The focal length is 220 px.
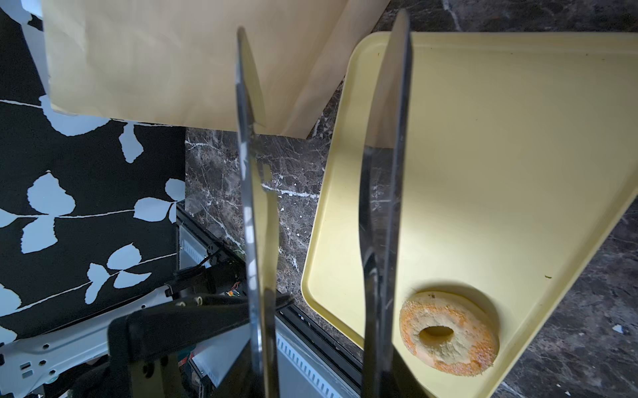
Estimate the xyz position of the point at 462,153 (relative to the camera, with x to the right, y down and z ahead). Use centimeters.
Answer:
(15.4, -5.0, 23.4)

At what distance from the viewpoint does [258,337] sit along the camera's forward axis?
71mm

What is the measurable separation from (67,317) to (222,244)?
0.454 meters

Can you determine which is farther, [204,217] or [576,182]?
[204,217]

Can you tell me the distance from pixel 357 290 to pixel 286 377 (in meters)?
0.303

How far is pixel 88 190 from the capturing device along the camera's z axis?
1.730ft

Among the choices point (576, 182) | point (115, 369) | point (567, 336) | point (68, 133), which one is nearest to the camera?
point (115, 369)

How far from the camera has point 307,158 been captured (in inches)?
14.54

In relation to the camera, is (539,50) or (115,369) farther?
(539,50)

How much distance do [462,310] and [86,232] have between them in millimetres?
790

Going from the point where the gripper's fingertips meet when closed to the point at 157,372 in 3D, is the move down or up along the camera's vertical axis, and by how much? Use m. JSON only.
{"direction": "down", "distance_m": 0.031}

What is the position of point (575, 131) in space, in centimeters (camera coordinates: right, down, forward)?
(21.7, -5.8, 18.6)

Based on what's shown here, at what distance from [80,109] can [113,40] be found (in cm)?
5.3

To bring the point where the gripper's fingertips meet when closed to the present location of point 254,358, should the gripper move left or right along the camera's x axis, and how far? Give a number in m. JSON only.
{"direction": "left", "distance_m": 0.020}

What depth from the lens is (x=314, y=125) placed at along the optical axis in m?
0.351

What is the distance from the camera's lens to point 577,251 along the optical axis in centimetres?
19.5

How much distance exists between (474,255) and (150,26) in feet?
1.116

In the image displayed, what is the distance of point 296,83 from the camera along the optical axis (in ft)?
0.885

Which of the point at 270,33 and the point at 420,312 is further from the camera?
the point at 420,312

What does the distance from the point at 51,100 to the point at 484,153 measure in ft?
1.150

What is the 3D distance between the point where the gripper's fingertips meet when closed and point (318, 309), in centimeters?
30.6

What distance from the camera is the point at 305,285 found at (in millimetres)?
392

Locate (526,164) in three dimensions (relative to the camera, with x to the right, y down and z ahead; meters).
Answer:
(0.195, -0.035, 0.206)

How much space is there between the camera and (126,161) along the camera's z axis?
0.562m

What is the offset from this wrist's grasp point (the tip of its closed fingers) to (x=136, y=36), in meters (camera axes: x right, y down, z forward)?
(-0.121, -0.156, 0.055)

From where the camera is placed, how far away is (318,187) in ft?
1.195

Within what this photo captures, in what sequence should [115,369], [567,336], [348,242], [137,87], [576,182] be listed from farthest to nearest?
[348,242] → [567,336] → [576,182] → [137,87] → [115,369]
